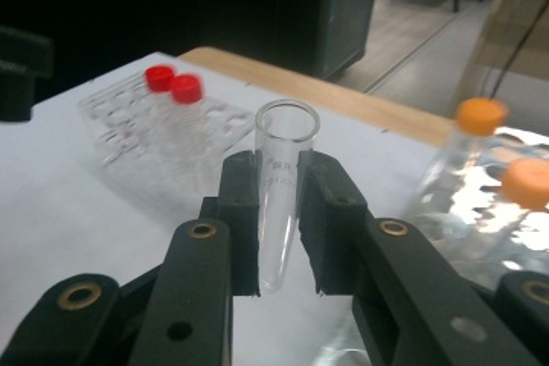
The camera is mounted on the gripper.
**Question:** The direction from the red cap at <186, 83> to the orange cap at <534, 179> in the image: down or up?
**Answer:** Down

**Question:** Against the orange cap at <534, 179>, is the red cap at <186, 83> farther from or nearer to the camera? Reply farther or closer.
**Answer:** Farther

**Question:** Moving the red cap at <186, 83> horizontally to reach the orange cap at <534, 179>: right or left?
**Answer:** Right

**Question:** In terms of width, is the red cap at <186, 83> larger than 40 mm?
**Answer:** No

